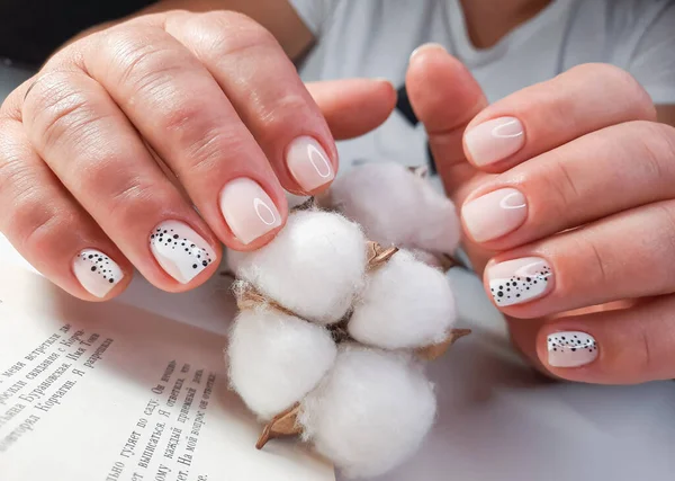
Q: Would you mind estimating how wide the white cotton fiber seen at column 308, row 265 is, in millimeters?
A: approximately 29 mm
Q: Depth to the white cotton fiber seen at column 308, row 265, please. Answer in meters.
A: approximately 0.169 m
